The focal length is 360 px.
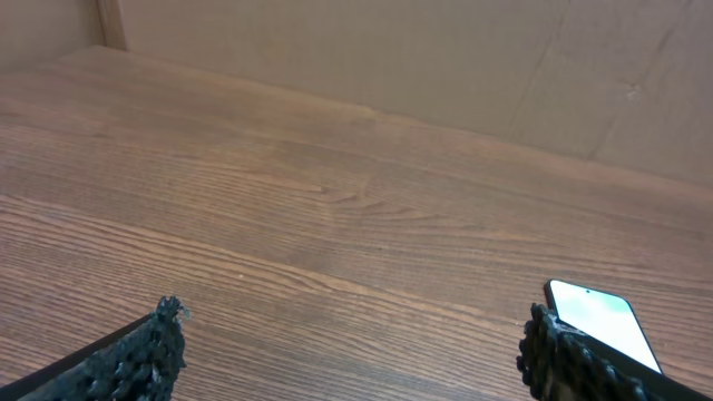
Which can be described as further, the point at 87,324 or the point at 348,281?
the point at 348,281

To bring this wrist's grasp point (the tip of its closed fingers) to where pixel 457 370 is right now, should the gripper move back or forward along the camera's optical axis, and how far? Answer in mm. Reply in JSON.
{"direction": "forward", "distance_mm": 166}

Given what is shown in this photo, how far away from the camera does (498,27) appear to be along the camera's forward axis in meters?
0.517

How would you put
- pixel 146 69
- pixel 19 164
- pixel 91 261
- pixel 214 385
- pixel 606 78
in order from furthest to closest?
pixel 146 69 → pixel 606 78 → pixel 19 164 → pixel 91 261 → pixel 214 385

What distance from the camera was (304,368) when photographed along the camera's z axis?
9.63 inches

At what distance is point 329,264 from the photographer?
0.320 meters

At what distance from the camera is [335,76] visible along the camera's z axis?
1.949 feet

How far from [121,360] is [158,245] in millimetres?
263

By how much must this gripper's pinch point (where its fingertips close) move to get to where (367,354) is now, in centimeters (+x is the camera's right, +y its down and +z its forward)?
(0.8, 7.7, 16.4)

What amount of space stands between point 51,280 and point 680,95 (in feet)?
2.556

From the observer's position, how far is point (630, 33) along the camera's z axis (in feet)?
1.628

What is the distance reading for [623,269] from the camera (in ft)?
1.259

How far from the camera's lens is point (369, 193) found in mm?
415

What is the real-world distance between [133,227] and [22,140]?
0.644 ft

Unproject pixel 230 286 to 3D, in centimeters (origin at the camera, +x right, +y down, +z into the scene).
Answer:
(-10.1, 6.8, 28.5)

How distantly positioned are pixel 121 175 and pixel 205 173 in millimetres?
80

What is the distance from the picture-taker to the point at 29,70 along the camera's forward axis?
0.511 metres

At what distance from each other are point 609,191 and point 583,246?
0.569 ft

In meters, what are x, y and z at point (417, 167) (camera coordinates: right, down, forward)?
(0.079, -0.044, 0.479)

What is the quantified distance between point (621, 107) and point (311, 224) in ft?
1.698

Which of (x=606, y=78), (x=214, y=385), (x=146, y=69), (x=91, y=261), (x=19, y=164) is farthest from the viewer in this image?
(x=146, y=69)

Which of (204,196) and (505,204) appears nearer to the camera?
(204,196)

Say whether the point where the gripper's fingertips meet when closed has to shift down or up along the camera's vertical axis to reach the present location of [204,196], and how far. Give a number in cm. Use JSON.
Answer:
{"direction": "up", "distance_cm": 3.8}

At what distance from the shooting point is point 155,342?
84 millimetres

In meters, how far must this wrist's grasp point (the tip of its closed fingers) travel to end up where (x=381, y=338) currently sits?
0.191

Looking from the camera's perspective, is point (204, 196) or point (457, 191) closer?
point (204, 196)

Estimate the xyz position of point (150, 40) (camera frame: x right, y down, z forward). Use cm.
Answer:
(-35.2, -27.3, 61.1)
